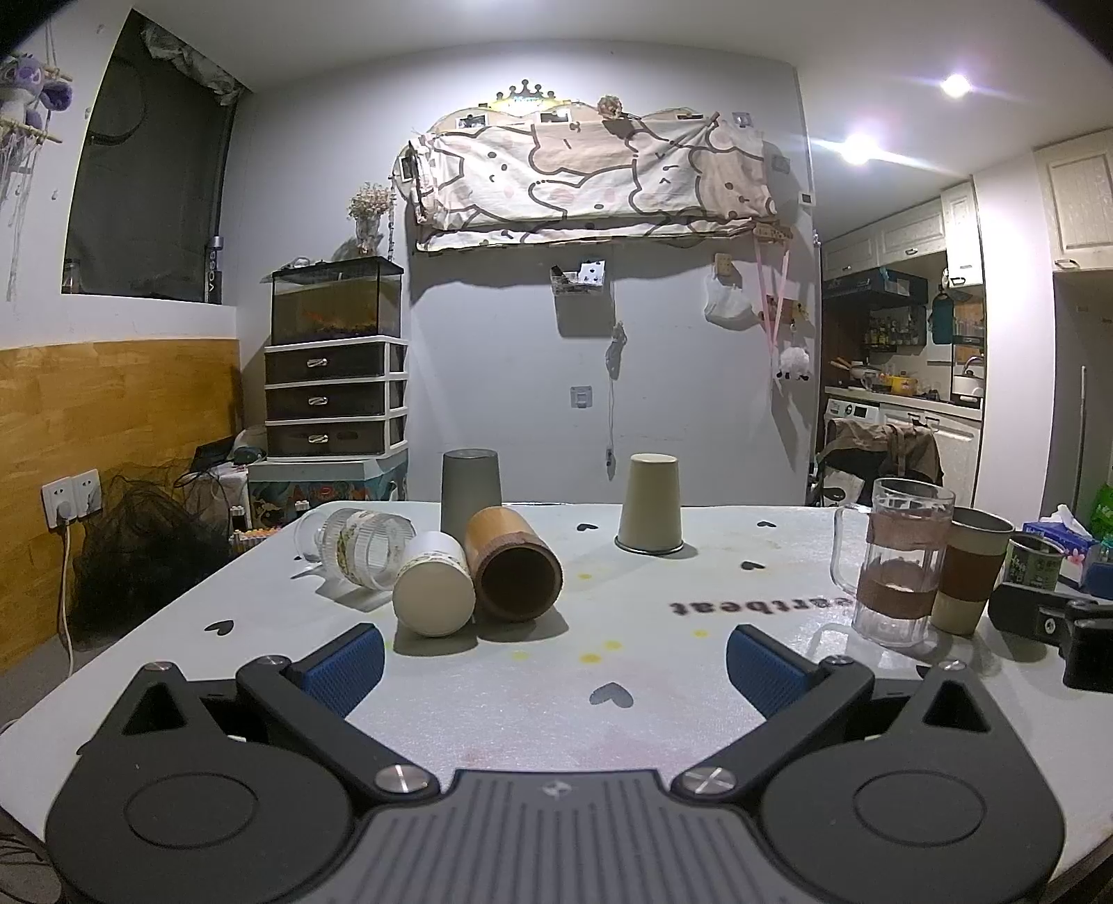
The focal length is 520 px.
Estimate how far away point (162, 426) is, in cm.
98.6
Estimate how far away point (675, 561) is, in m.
0.558
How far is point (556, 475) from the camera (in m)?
1.378
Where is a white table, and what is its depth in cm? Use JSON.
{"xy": [627, 668], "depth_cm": 35.9}
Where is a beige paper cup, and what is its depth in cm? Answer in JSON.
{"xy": [651, 506], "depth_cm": 58.1}
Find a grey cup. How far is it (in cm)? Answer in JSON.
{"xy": [470, 491], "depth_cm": 54.9}
